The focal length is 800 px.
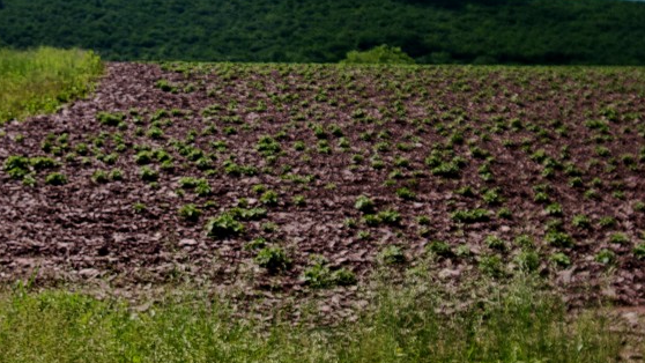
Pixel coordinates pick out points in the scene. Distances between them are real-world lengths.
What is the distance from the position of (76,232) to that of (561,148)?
10402mm

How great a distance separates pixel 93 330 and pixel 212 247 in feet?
16.1

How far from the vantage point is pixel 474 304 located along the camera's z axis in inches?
305

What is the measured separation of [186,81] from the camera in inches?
932

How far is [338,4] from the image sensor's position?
6600cm

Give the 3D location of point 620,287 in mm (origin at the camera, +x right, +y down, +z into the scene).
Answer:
(3449, 1216, 10215)

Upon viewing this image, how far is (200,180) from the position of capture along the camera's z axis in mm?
13659

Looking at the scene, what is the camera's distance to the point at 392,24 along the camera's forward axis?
6019 centimetres

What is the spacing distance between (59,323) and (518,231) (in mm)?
7745

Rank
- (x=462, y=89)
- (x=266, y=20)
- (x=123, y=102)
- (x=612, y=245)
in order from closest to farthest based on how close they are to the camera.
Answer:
(x=612, y=245) < (x=123, y=102) < (x=462, y=89) < (x=266, y=20)

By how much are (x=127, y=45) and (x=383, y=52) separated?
25481 mm

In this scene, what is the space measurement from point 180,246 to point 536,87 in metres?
16.9

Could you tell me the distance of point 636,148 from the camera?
17.6 m

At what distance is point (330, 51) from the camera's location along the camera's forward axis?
2100 inches

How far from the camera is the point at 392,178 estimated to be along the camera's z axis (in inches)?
566

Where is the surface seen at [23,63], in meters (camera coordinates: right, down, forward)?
(-9.73, -3.84, 24.77)

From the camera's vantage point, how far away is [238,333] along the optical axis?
22.0 feet

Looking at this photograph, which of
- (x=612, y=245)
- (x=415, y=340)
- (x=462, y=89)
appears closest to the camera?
(x=415, y=340)

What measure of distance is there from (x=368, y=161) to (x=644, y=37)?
1964 inches

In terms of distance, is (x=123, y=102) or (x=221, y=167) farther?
(x=123, y=102)

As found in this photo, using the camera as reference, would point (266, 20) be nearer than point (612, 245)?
No

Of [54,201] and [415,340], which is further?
[54,201]

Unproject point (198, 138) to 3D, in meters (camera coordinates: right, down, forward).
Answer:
(-2.71, -0.94, 17.08)
